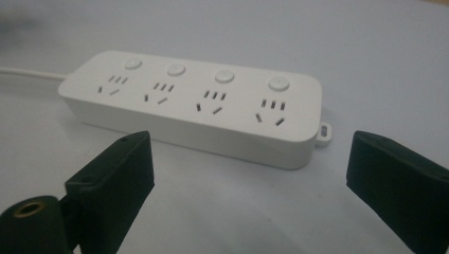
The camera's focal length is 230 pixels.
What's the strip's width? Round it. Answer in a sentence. The strip is approximately 0.07 metres in width.
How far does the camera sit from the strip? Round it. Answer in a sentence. The depth of the strip is 0.16 metres.
